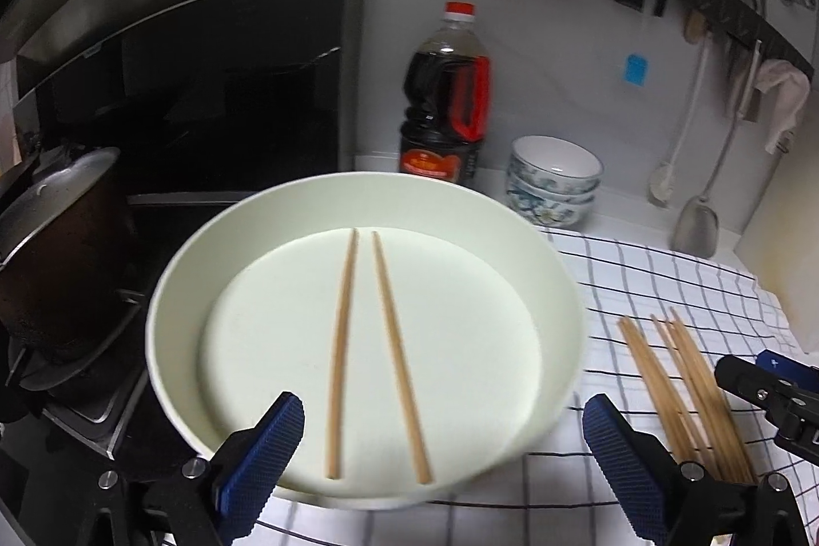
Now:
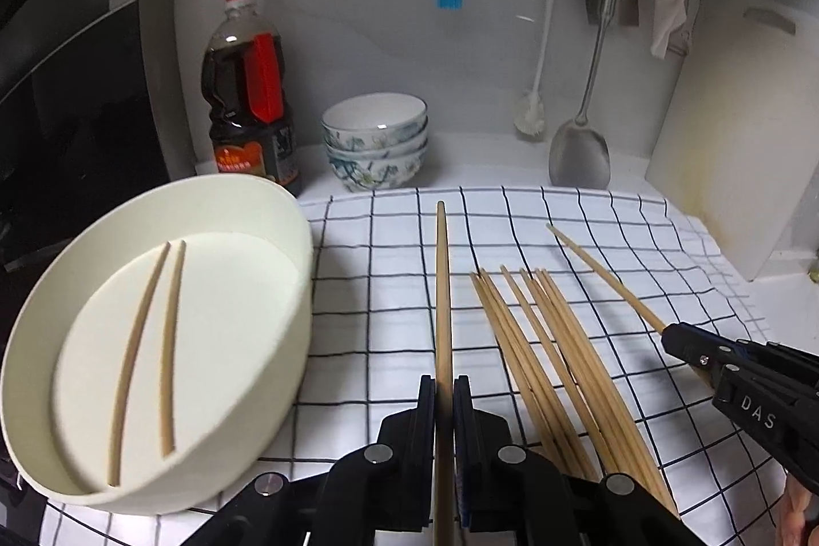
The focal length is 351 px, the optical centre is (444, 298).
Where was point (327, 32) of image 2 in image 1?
[517, 68]
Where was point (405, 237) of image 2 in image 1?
[579, 275]
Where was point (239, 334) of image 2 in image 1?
[472, 337]
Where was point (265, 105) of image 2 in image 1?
[471, 123]
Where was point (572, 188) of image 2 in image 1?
[693, 256]
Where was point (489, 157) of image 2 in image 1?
[624, 213]
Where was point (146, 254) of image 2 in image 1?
[324, 234]
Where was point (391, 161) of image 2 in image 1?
[571, 206]
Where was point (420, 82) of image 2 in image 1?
[585, 135]
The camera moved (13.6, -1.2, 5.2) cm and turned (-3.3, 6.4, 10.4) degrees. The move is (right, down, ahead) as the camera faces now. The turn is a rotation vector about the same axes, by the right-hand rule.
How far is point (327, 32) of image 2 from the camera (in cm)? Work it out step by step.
Same point in image 1: (517, 68)
Lens distortion: too large to triangulate
Estimated depth ≈ 31.3 cm
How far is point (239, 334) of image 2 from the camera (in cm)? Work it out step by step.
Same point in image 1: (472, 337)
Lens distortion: too large to triangulate
Estimated depth ≈ 21.0 cm
